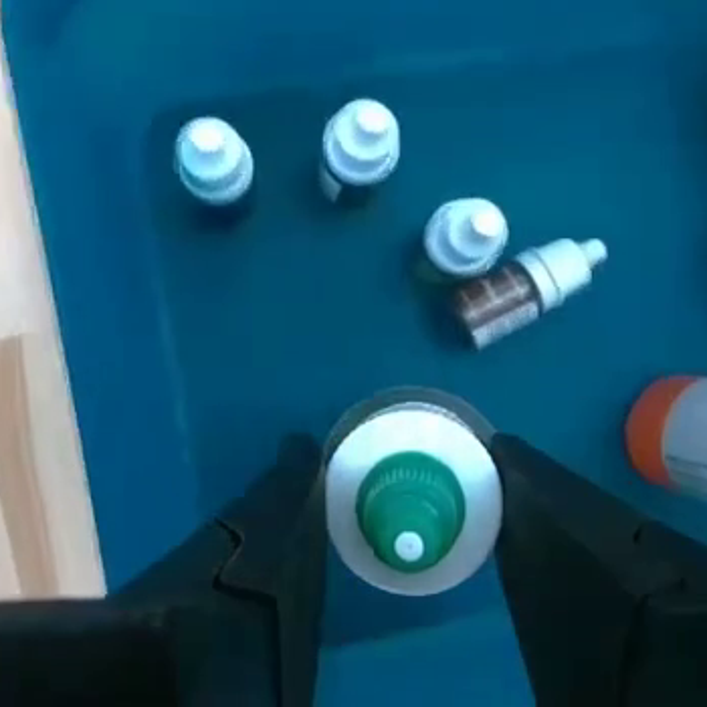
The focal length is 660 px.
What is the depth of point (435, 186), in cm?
19.5
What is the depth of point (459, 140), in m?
0.196
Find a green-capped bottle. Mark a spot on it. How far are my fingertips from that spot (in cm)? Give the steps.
Where the fingertips would meet: pixel (408, 459), depth ~ 10.9 cm
Green-capped bottle: pixel (405, 493), depth ~ 8.8 cm
Forward = object depth - fingertip depth = 8.8 - 10.9 = -2.1 cm
Right of the fingertips ~ -0.2 cm
Down from the fingertips ~ 0.1 cm
Straight-line distance = sqrt(forward**2 + right**2 + down**2) = sqrt((-2.1)**2 + (-0.2)**2 + 0.1**2) = 2.1 cm
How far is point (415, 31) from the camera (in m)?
0.180
